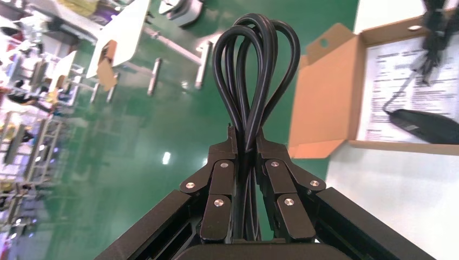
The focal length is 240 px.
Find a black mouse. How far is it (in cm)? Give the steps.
Location: (427, 125)
Edge pixels: (420, 138), (425, 112)
Apparent size = √((425 - 420)² + (138 - 112)²) = 26 px
True size ≈ 4.7 cm
Distance = focal length × true size / apparent size = 240 × 4.7 / 26 = 43.4 cm
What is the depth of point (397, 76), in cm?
47.0
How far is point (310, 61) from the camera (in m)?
0.638
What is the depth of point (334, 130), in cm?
52.0
